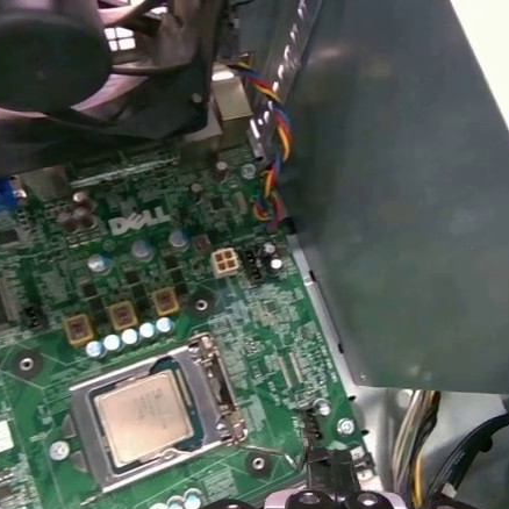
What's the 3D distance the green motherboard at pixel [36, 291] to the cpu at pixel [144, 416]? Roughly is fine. 7 cm
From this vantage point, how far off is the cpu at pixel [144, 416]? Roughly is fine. 19 cm
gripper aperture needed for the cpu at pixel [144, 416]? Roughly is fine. 3 cm
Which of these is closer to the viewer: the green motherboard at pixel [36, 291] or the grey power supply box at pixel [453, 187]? The grey power supply box
